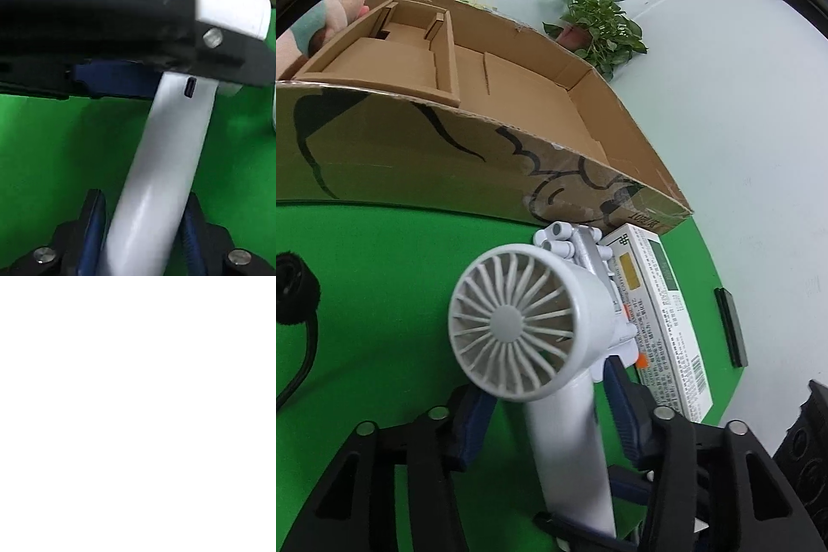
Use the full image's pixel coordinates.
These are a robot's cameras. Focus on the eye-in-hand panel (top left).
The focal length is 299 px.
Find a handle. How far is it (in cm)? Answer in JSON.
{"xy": [152, 196], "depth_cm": 10.2}
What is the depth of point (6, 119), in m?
0.20
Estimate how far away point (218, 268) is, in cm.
7.3
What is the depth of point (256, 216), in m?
0.12
